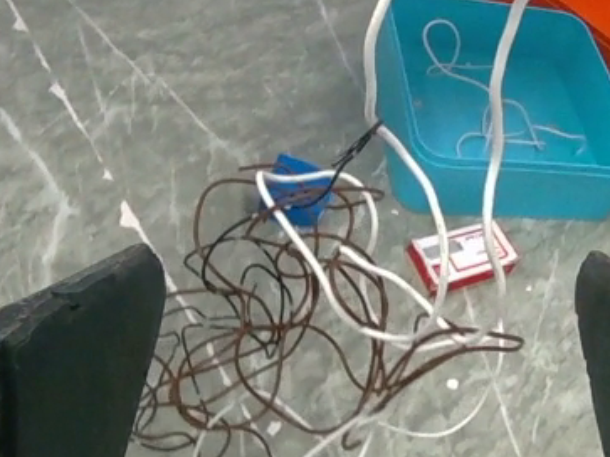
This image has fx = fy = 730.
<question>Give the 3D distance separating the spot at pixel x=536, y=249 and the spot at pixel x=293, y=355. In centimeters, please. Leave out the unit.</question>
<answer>20.0</answer>
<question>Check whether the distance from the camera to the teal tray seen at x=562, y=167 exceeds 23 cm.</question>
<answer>yes</answer>
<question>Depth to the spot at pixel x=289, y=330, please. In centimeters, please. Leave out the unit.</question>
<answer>44.9</answer>
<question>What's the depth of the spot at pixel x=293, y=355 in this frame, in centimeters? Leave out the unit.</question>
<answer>44.0</answer>
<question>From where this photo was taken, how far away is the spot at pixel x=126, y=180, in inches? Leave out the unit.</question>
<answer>19.5</answer>
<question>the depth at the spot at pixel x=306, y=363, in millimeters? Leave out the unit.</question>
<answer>439</answer>
